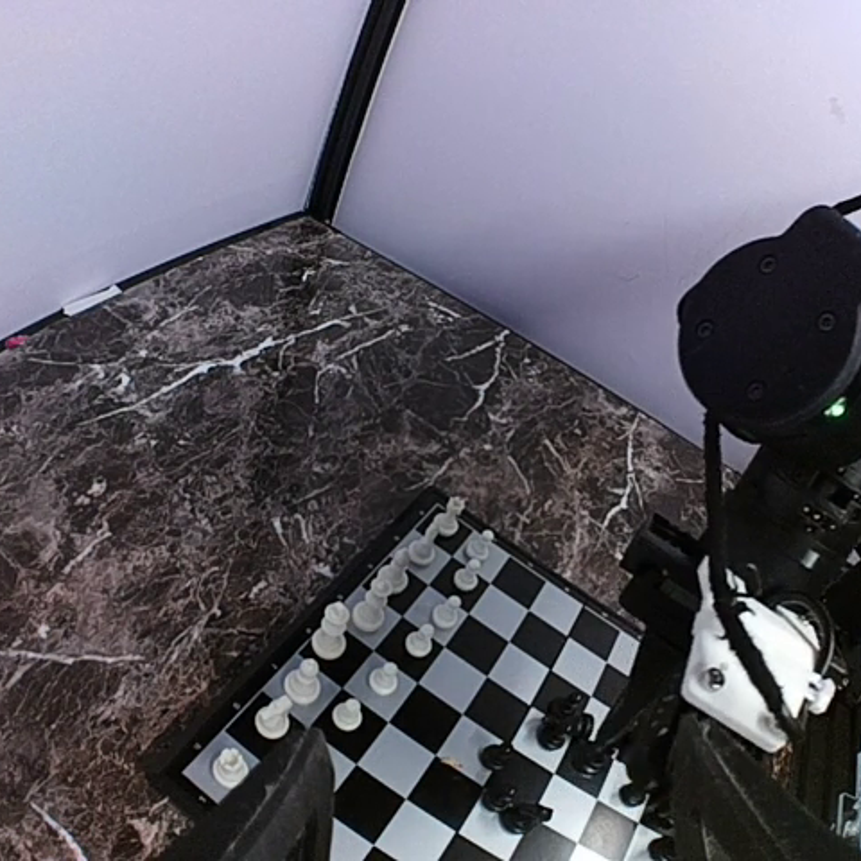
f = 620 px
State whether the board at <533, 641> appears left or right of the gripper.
right
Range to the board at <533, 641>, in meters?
0.384
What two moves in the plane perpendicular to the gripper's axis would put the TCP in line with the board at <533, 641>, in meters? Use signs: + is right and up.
0.025, -0.192
